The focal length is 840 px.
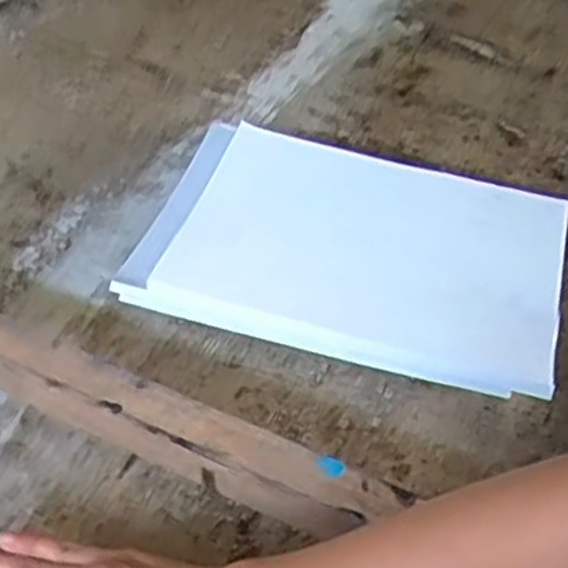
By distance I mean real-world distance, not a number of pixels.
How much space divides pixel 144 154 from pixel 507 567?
488 millimetres

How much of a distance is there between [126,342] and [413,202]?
0.243 meters

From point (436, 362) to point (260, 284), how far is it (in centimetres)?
12.6

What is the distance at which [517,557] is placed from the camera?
0.354 meters

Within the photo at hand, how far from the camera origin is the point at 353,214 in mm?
623

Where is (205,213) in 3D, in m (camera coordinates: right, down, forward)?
(-0.058, -0.051, 0.614)

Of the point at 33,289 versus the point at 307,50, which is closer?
the point at 33,289

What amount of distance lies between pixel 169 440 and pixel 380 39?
0.530m

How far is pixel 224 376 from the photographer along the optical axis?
561 millimetres

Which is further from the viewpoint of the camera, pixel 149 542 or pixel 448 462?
pixel 448 462

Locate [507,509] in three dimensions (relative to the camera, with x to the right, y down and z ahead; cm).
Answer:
(9.6, 9.6, 35.7)

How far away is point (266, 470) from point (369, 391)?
0.412ft

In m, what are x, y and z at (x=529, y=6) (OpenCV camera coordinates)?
(0.280, -0.316, 0.953)

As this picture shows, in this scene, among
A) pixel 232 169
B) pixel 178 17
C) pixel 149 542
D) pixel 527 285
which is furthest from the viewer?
pixel 178 17

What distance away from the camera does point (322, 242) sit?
600 millimetres

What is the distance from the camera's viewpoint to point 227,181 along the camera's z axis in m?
0.639

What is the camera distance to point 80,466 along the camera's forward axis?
0.505m

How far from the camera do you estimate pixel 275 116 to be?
0.773 metres

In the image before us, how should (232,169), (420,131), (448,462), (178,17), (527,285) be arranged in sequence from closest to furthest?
(448,462)
(527,285)
(232,169)
(420,131)
(178,17)

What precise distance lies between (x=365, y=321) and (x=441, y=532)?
199 millimetres

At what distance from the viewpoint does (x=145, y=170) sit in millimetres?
703

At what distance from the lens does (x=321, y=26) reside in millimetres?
884
